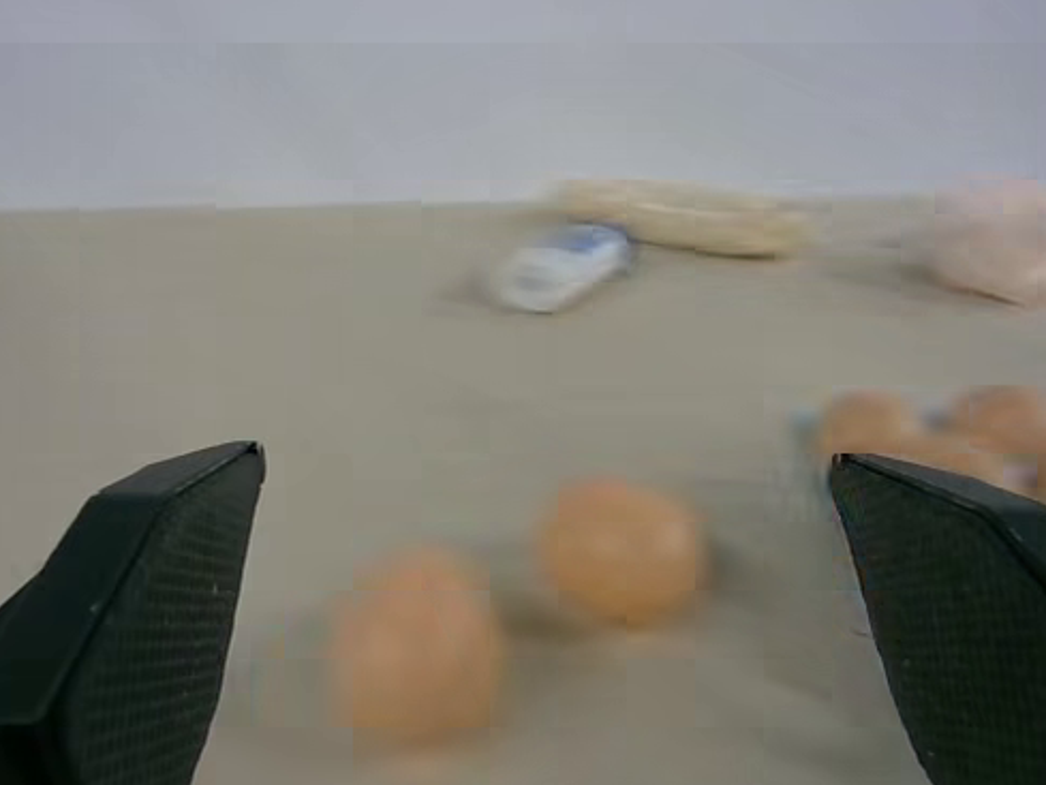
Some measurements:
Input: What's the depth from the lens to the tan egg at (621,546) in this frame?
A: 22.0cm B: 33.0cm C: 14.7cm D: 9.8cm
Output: A
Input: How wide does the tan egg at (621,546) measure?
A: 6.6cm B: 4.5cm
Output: B
